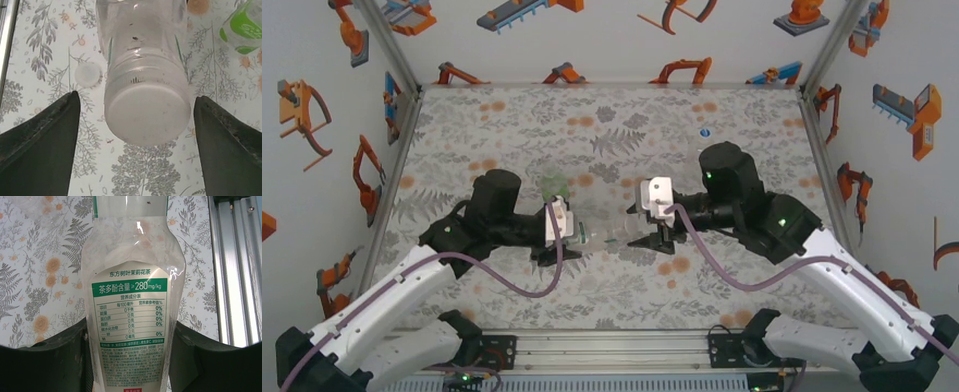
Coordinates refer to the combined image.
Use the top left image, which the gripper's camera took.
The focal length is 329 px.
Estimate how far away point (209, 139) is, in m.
0.116
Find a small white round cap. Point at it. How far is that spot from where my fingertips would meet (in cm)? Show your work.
Where the fingertips would meet: pixel (136, 102), depth ≈ 14.9 cm
Small white round cap: pixel (89, 74), depth ≈ 43.7 cm
Forward = object depth − fingertip depth = 43.7 − 14.9 = 28.8 cm
Right of the fingertips ≈ -6.5 cm
Down from the fingertips ≈ 0.0 cm
Distance = √(forward² + right² + down²) = √(28.8² + (-6.5)² + 0.0²) = 29.5 cm
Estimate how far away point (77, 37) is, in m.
0.447
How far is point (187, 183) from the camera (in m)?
0.429
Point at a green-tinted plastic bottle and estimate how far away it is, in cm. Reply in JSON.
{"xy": [255, 17], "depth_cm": 40.3}
